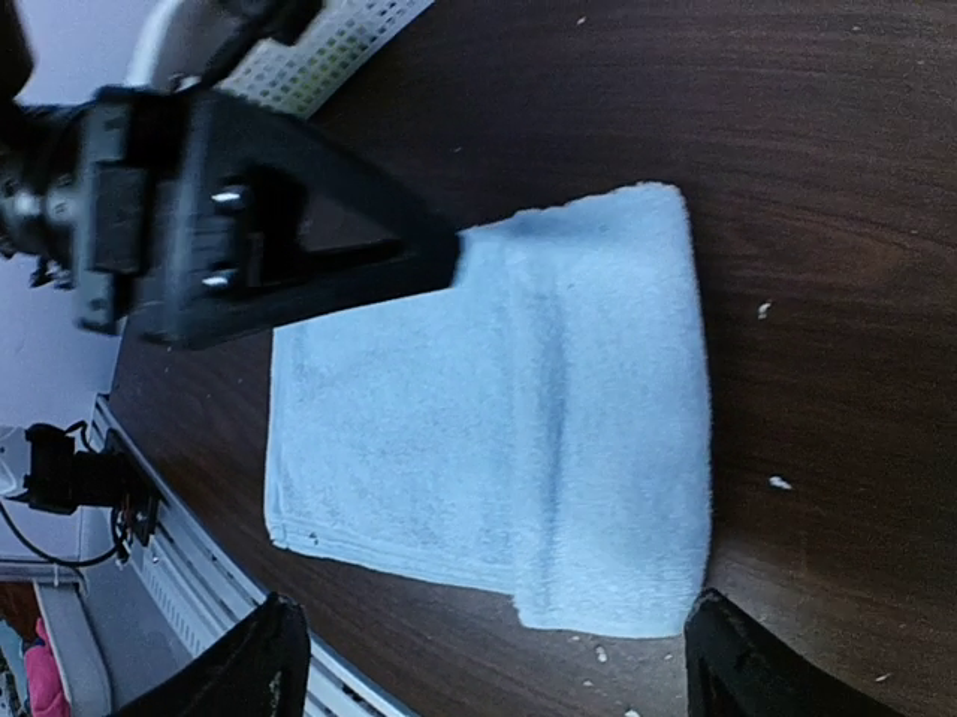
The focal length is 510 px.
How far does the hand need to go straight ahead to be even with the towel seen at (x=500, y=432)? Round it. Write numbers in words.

thirteen centimetres

